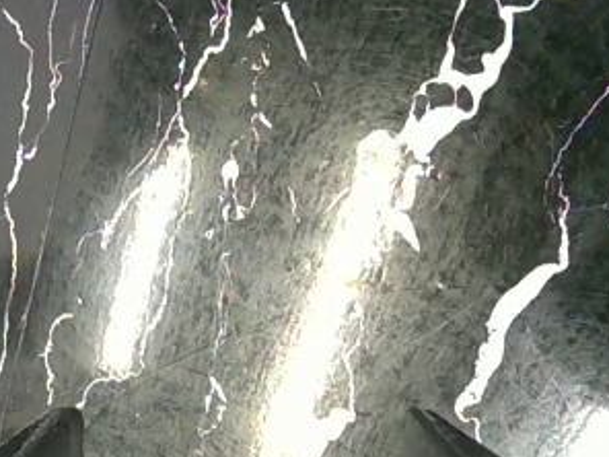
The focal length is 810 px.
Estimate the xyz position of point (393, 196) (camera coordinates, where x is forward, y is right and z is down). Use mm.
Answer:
(221, 24, -8)

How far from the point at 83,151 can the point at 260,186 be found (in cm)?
7.3

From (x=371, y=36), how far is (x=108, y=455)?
0.17 meters

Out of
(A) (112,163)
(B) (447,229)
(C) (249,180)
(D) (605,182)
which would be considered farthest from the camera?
(A) (112,163)

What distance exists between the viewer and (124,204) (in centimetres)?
26.9

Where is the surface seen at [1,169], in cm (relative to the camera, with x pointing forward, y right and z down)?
(29.9, -11.4, -2.2)

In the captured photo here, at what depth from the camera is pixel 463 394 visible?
0.706ft

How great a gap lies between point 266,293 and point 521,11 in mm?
104

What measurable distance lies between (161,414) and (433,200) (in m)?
0.12

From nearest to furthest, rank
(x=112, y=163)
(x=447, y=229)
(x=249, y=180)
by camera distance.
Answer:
1. (x=447, y=229)
2. (x=249, y=180)
3. (x=112, y=163)

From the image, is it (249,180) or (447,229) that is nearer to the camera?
(447,229)

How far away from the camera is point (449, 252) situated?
0.703 ft

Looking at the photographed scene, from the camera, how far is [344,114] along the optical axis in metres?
0.23

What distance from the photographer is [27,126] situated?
0.29 m

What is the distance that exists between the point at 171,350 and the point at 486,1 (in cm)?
14.3

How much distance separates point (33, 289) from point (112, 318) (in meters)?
0.04

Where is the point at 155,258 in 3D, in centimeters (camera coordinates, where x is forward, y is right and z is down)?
(26.5, -4.9, 1.0)

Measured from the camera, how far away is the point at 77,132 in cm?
27.7

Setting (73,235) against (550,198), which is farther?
(73,235)

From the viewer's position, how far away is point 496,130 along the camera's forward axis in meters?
0.21

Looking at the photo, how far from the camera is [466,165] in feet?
0.69

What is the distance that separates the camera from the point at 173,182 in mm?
258

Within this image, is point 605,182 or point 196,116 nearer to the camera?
point 605,182
